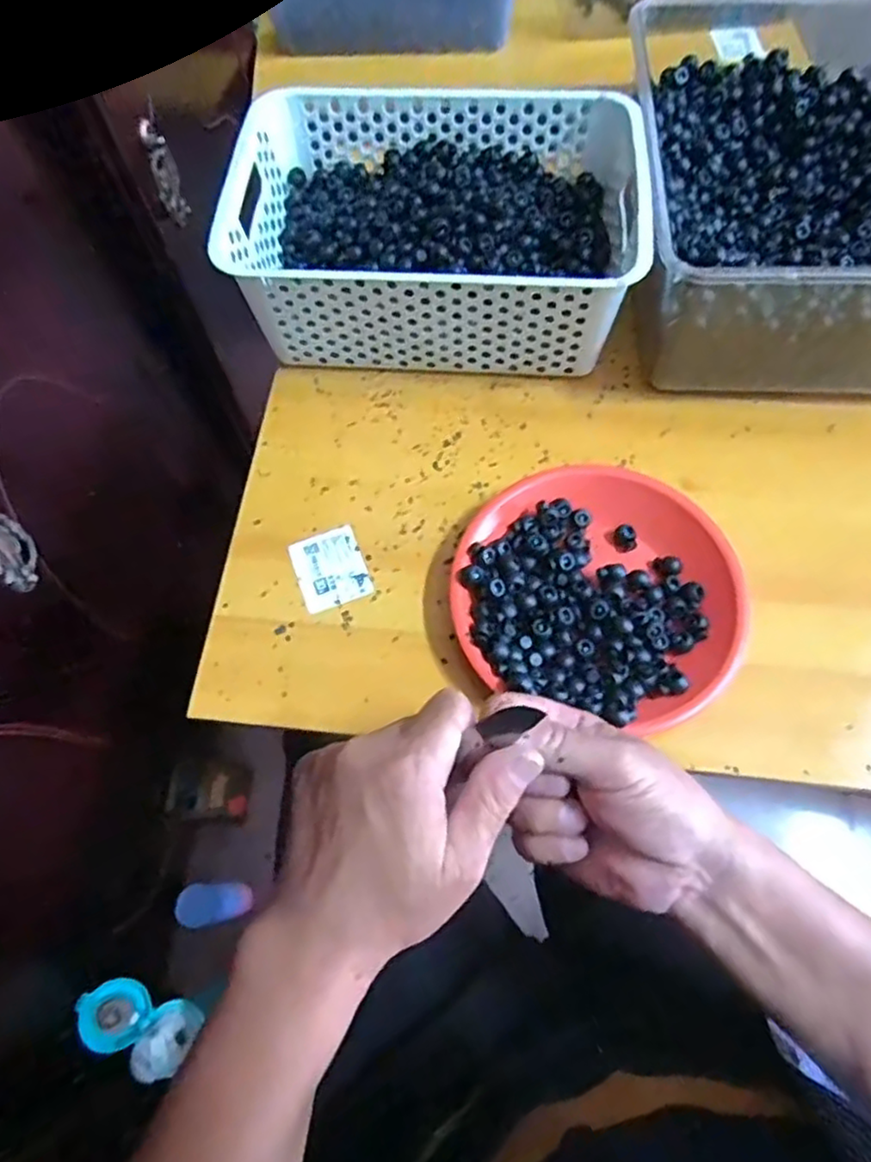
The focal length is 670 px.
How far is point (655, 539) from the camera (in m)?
0.449
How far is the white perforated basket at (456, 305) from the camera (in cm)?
55.0
